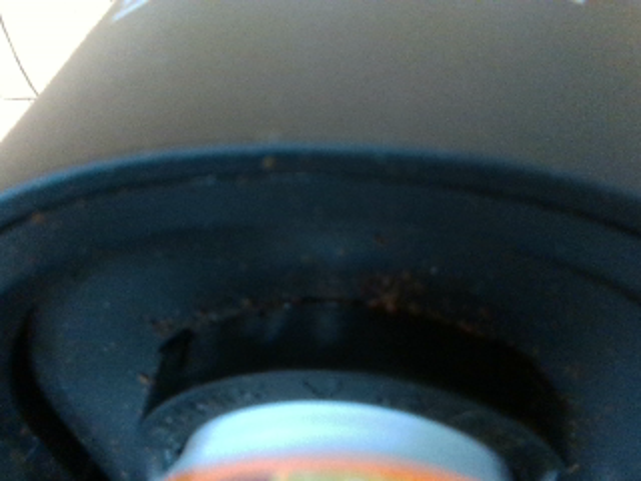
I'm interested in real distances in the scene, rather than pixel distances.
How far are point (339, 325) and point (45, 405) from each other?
0.174 feet

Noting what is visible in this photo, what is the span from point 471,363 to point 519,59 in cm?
3.3

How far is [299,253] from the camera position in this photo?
0.210 feet

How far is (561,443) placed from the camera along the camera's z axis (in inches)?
2.93

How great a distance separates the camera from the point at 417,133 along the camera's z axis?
44 mm

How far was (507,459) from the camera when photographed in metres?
0.074

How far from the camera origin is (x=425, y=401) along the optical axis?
0.067 metres

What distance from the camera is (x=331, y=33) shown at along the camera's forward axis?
53 millimetres

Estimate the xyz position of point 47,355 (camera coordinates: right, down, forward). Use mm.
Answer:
(-39, 16, 84)

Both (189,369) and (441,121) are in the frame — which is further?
(189,369)

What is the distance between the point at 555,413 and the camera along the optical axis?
75 millimetres

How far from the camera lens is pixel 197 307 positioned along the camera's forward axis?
73 mm

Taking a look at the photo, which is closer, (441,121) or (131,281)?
(441,121)

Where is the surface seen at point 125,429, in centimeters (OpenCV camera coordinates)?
(-3.3, 3.0, 9.8)

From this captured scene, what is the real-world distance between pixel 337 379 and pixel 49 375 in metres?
0.047

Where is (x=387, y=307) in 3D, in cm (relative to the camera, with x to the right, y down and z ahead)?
(0.6, 0.8, 6.9)

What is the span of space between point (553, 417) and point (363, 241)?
0.113ft

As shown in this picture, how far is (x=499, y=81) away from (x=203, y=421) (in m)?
0.053

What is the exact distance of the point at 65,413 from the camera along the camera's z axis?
97 millimetres

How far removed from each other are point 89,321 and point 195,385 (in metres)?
0.017
